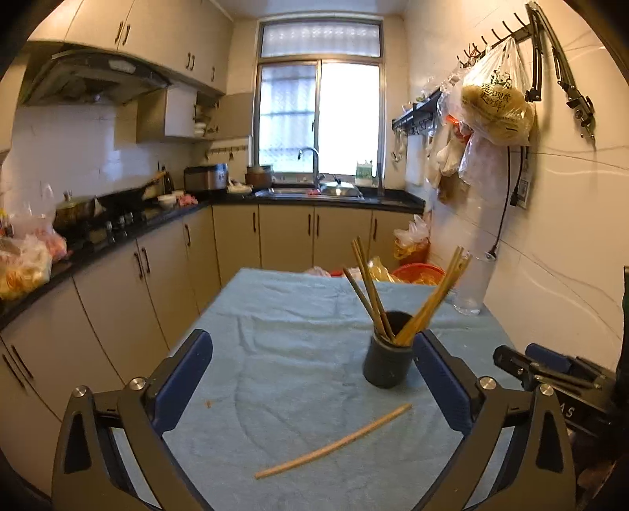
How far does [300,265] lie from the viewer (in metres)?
1.671

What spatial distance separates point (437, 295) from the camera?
31.2 cm

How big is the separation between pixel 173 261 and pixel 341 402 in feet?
3.973

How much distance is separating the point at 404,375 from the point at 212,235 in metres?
1.588

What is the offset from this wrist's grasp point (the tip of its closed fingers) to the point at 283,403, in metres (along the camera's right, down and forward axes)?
(-0.042, 0.168, 0.172)

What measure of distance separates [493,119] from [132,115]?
1.950m

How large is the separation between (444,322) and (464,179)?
1.600ft

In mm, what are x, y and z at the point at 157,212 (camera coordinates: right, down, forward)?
(-907, -290, 1186)

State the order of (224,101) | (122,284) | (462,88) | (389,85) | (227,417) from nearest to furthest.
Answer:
1. (227,417)
2. (462,88)
3. (122,284)
4. (389,85)
5. (224,101)

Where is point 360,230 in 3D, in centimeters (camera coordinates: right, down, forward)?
(30.6, -20.2, 152.5)

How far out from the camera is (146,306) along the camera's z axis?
0.966 m

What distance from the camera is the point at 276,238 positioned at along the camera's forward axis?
5.276ft

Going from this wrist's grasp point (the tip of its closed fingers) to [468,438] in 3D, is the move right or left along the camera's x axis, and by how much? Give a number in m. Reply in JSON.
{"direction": "right", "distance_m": 0.044}

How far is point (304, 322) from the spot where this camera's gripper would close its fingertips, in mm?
364

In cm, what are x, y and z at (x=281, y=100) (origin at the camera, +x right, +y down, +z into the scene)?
(-28.3, -146.2, 183.0)

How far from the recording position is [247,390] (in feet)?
1.040

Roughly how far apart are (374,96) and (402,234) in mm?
1356

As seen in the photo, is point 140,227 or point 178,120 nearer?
point 140,227

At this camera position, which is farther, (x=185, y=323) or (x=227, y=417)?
(x=185, y=323)

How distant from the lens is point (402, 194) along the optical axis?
1.850 m

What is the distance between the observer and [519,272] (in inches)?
20.31

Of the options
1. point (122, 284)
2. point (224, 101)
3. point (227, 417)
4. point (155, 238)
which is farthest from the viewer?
point (224, 101)

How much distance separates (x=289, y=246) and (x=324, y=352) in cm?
125.6

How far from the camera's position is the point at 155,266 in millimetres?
1026

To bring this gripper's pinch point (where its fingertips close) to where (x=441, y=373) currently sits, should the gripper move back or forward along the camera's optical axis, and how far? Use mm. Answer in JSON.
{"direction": "back", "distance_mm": 51}

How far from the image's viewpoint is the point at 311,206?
4.929 ft

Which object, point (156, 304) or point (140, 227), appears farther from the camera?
point (156, 304)
